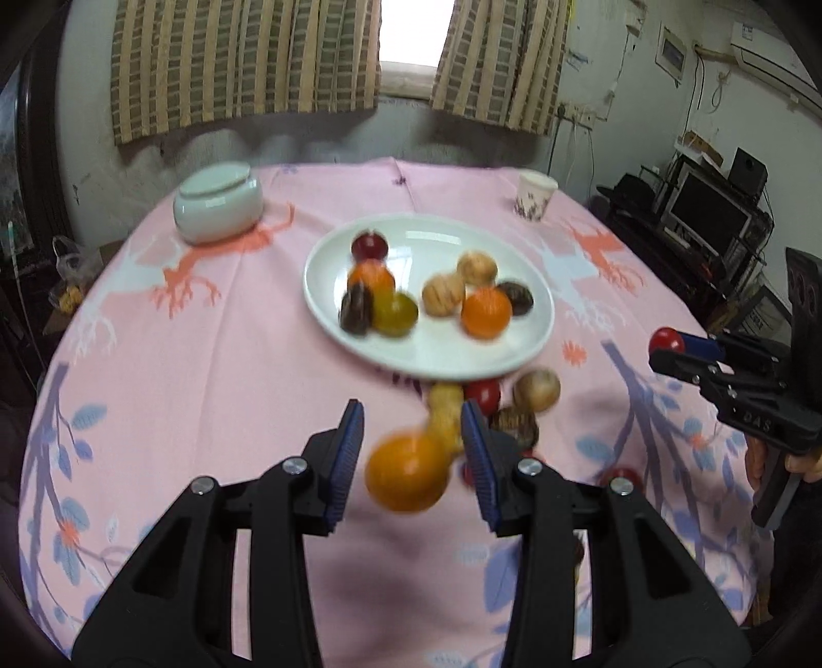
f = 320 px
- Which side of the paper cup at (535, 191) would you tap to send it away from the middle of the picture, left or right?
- left
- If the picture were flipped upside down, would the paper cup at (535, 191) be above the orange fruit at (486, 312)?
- no
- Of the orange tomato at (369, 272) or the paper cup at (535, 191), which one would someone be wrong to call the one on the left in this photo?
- the paper cup
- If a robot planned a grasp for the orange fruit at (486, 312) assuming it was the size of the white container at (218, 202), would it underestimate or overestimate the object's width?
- overestimate
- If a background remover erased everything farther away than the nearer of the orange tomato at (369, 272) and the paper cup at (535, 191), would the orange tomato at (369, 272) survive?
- yes
